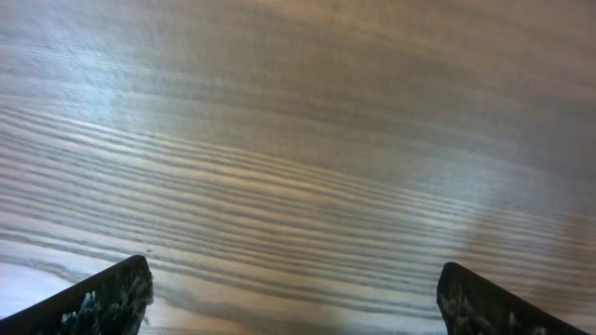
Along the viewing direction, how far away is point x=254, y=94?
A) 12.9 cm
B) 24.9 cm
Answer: B
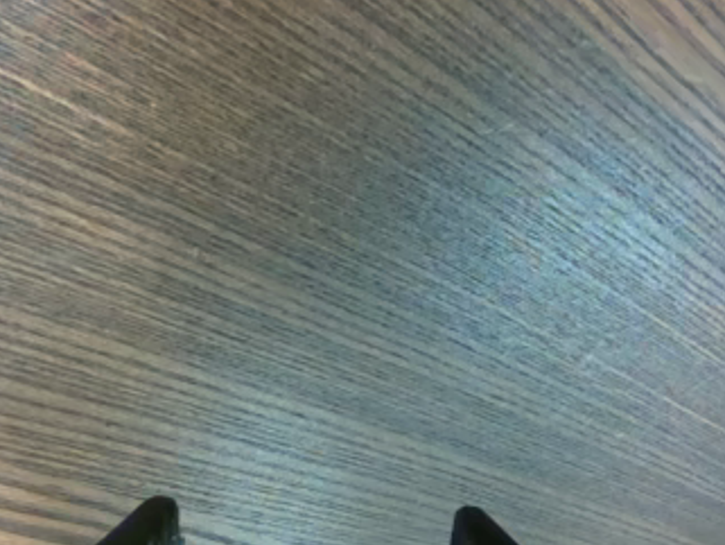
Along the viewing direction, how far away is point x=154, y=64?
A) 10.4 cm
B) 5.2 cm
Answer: A
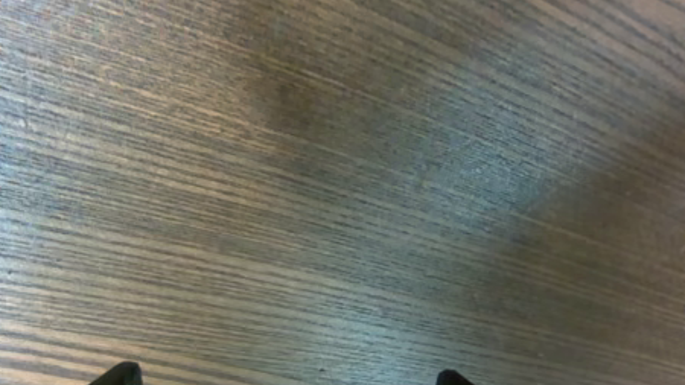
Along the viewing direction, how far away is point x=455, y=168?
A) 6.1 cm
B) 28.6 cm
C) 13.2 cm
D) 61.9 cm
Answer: C
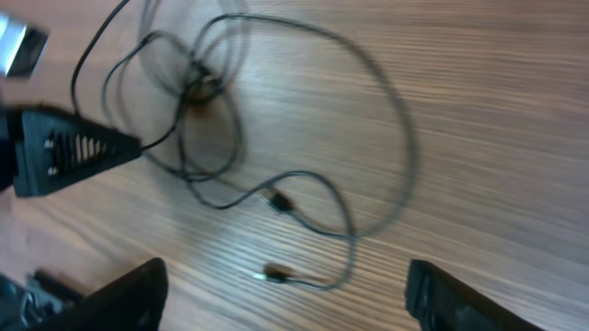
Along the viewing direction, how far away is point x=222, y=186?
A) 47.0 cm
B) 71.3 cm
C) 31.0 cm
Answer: C
